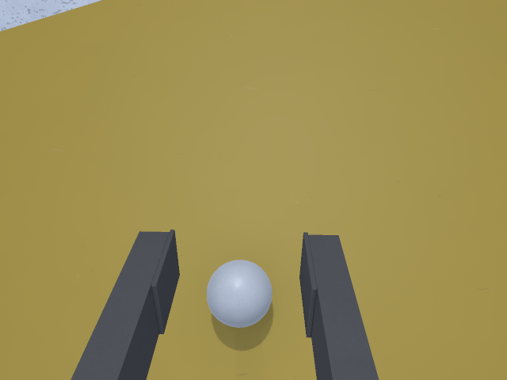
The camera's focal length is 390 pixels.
From the hand camera's perspective, the ball seen at 239,294 is offset from the gripper centerline by 82 millimeters down.
The surface at 59,155 lies to the gripper's left.
The surface at 365,172 lies to the gripper's right.
The ball seen at 239,294 lies at roughly 218 millimeters from the camera.
The z-distance from the camera to the surface at 59,155 is 306 millimeters.
Only counting the approach direction, the surface at 451,165 is forward of the fingertip plane by 157 millimeters.
From the viewpoint of this photo, the surface at 365,172 is 281 millimeters away.
